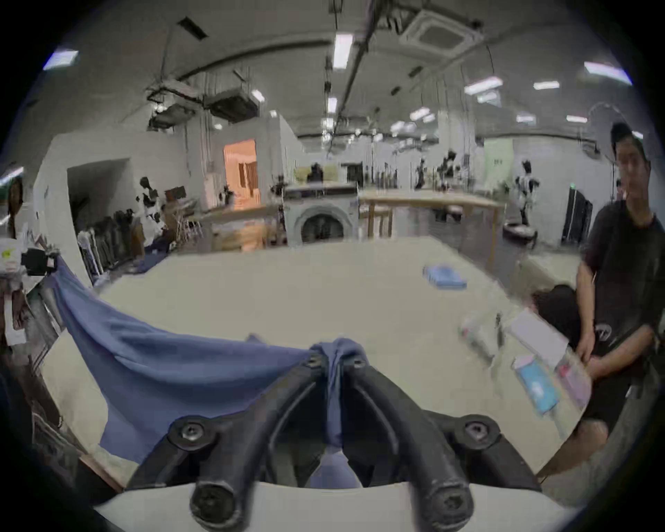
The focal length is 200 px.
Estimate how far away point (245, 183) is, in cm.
571.2
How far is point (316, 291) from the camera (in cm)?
64.1
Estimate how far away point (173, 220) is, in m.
3.503
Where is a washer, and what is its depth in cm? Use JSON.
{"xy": [319, 211], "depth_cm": 147.7}
